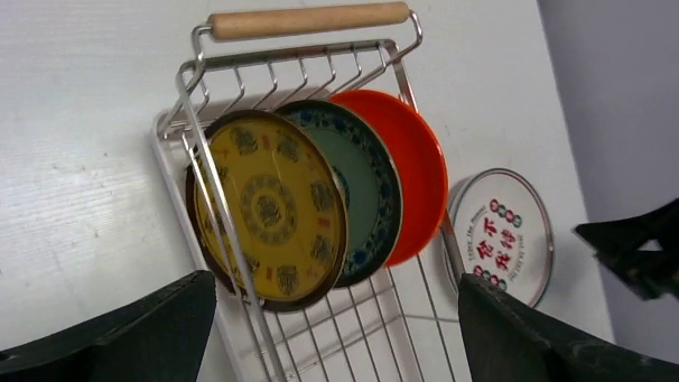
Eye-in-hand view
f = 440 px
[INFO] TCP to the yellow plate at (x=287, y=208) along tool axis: 5 inches
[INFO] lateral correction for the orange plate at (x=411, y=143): right
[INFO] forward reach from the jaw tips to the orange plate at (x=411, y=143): 7 inches
